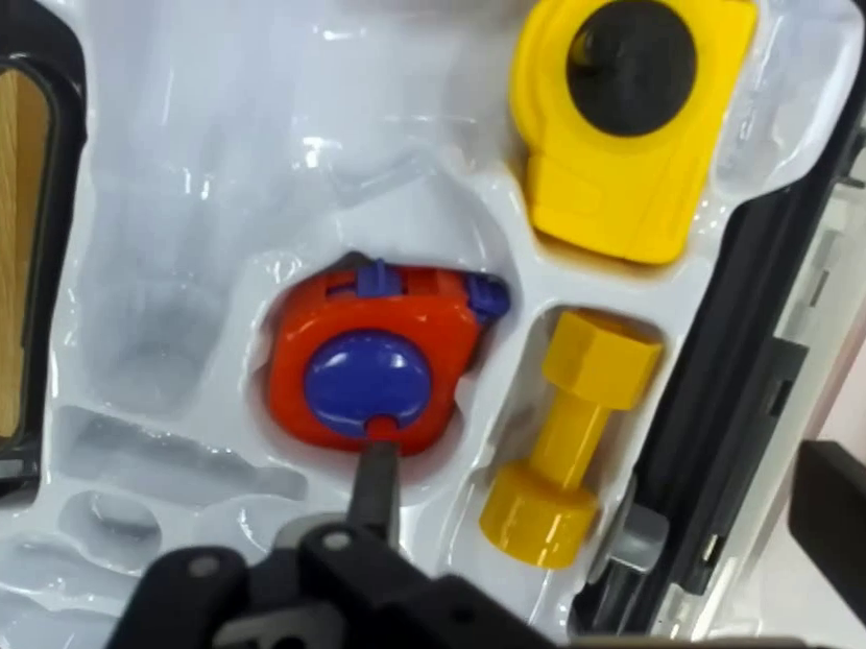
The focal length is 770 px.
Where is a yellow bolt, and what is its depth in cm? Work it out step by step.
Pixel: (538, 512)
Endpoints: (520, 559), (616, 319)
Size in pixels = sqrt((616 - 520)^2 + (559 - 319)^2) = 258 px
True size ≈ 6.6 cm
Depth = focal length * true size / size in pixels = 770 * 6.6 / 258 = 19.7 cm
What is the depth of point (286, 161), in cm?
21.3
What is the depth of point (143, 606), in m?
0.101
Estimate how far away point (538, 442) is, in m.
0.199
